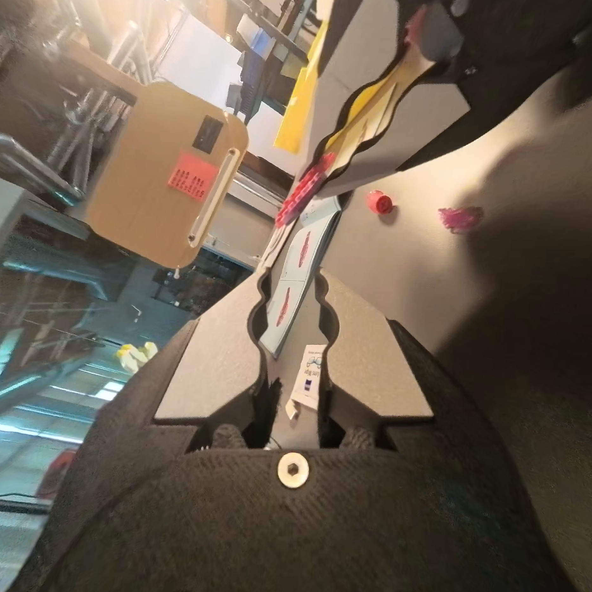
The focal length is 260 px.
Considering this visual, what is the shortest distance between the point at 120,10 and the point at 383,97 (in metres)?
4.389

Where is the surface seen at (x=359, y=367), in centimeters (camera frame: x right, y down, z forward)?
(1.9, 2.2, 7.7)

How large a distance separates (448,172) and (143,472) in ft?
0.706

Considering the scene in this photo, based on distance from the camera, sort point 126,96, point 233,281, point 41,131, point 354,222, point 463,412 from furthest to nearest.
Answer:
point 233,281 → point 41,131 → point 126,96 → point 354,222 → point 463,412

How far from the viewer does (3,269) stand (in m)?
2.940

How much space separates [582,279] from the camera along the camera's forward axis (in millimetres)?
88

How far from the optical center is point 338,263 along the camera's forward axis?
0.863 ft

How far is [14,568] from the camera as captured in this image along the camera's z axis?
202.9 centimetres

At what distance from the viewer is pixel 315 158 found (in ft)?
0.537

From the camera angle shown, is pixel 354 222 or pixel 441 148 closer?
pixel 441 148

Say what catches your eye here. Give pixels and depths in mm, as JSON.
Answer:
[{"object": "instruction booklet", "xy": [295, 288], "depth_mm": 339}]

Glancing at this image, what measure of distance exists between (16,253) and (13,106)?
155.5 centimetres

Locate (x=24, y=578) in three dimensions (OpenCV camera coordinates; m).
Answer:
(-0.044, 0.046, 0.041)

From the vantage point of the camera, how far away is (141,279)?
4973mm

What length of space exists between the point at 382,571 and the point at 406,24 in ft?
0.580

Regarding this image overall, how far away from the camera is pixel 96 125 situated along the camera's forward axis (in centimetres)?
301.6

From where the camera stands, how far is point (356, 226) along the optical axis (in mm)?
261

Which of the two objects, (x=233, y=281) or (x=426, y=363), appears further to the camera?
(x=233, y=281)
